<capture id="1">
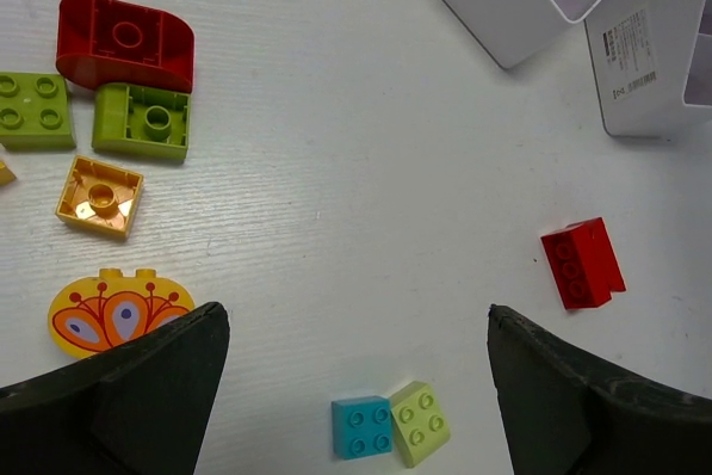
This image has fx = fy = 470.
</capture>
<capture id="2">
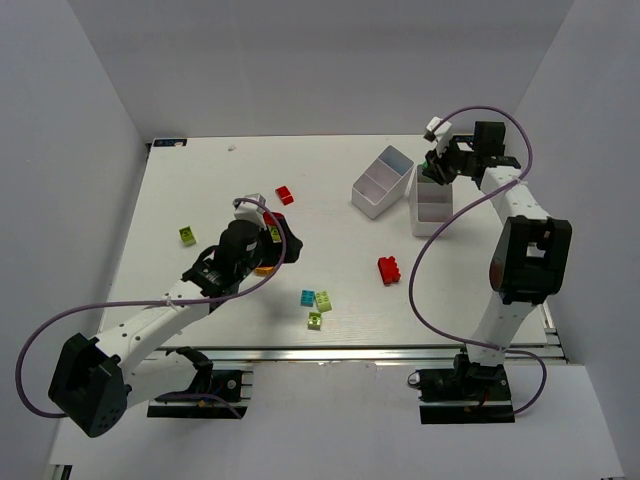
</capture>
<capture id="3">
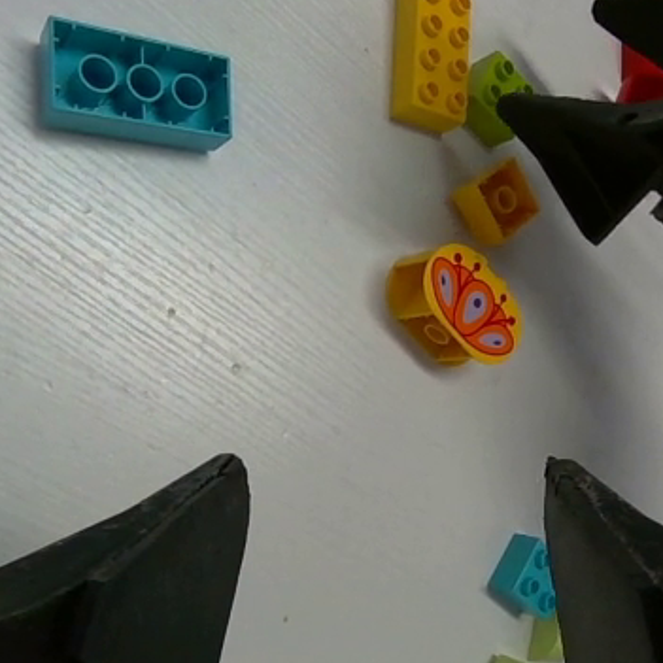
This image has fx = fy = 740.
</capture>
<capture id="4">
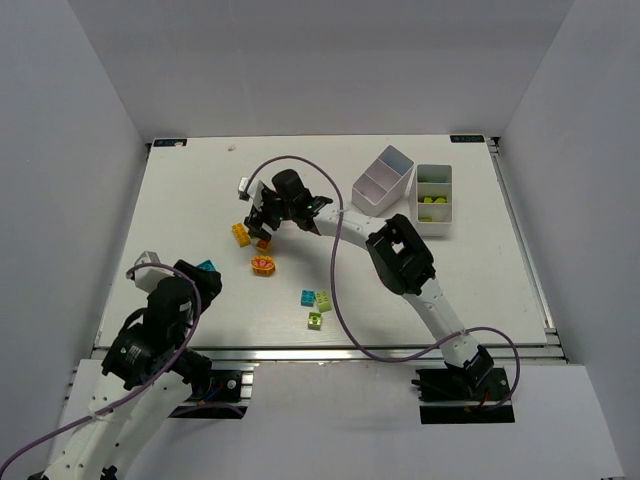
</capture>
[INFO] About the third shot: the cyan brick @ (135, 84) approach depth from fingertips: 17.7 centimetres
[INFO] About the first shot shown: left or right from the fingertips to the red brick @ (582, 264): Right
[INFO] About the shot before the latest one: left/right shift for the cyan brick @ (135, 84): 10.1 centimetres left
